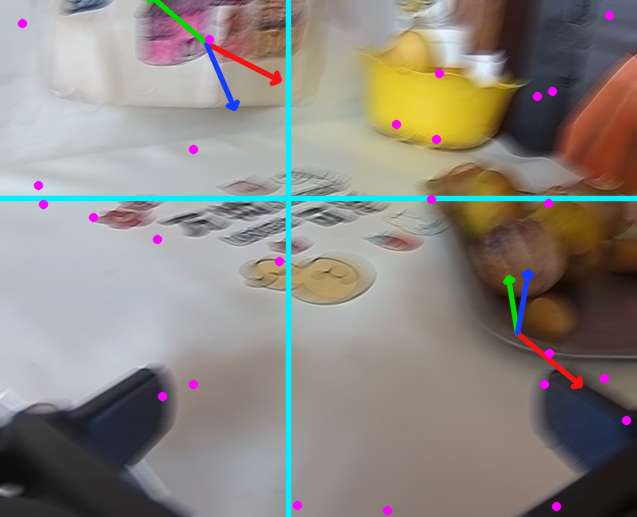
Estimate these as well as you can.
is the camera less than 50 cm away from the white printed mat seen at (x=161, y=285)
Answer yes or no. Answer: Yes
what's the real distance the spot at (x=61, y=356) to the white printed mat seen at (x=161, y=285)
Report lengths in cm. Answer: 7.8 cm
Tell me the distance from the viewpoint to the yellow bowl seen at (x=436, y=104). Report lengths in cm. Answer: 65.7 cm
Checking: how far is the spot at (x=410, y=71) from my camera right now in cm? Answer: 63.9 cm
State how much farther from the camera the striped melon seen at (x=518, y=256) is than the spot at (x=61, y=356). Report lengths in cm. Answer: 10.0 cm
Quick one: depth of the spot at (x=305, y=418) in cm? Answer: 21.1 cm
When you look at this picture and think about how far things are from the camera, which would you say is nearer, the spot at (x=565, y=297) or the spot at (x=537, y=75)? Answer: The spot at (x=565, y=297)
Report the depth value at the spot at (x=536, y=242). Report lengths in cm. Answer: 31.5 cm
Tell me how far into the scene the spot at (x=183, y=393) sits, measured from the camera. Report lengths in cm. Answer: 21.1 cm
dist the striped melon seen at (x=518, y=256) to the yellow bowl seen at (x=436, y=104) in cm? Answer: 38.8 cm
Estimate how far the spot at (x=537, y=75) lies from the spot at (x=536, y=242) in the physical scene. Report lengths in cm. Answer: 76.6 cm
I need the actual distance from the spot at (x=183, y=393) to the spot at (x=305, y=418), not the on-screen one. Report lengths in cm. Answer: 4.7 cm
